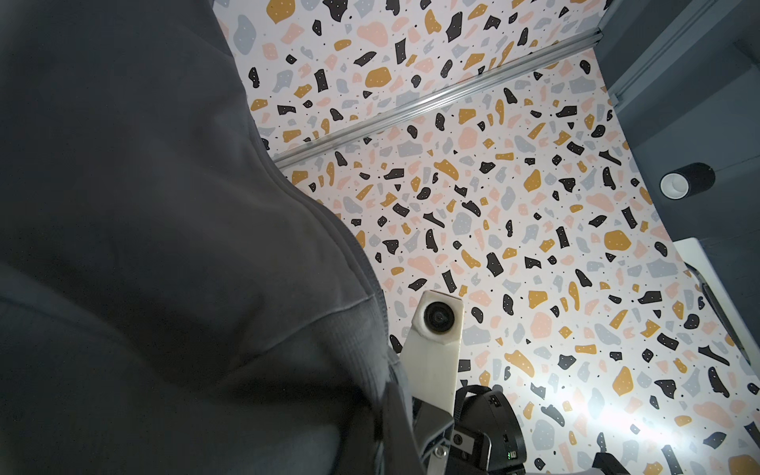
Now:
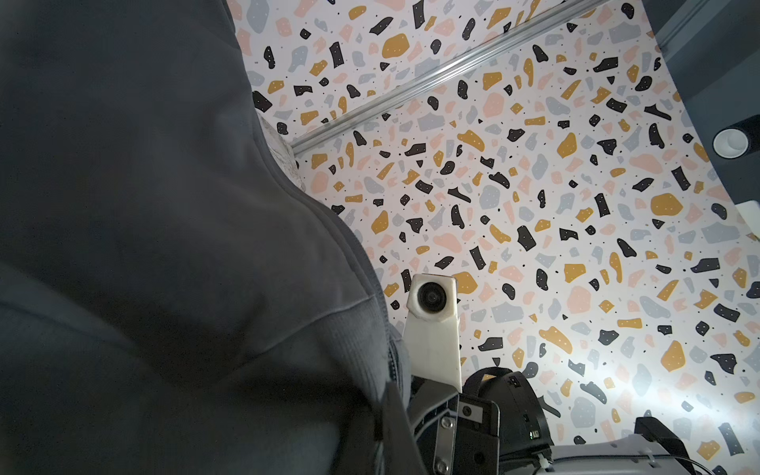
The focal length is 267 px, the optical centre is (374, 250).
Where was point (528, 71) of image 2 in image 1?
[499, 110]
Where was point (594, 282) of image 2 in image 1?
[554, 308]
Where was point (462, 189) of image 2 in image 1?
[437, 214]
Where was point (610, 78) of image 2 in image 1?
[570, 124]
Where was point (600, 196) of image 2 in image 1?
[560, 229]
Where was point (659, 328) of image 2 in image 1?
[611, 354]
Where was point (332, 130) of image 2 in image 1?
[314, 149]
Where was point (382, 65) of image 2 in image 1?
[365, 94]
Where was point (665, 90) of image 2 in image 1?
[616, 139]
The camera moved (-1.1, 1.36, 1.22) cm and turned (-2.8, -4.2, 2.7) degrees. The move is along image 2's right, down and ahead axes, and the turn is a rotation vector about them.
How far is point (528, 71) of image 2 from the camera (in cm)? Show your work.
Match in image 1: (499, 110)
Lens distortion: small, but non-square pixels can throw off triangulation
Depth: about 68.7 cm
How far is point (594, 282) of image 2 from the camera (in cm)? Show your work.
Match in image 1: (554, 308)
Lens distortion: small
With the camera's turn undone = (554, 308) rotated by (2.8, 4.2, -2.7) degrees = (585, 288)
Shift in x = 585 - 594 = -9 px, too small to triangulate
Depth: about 63.2 cm
